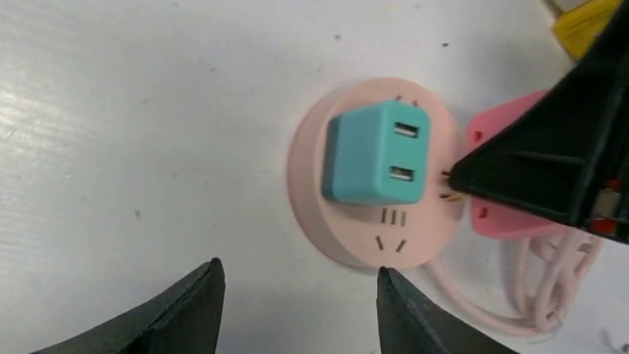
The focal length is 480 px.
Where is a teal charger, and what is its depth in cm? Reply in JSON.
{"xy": [372, 153], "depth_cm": 19.5}
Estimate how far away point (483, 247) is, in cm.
31.9
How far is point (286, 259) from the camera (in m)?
0.250
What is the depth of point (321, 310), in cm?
26.0
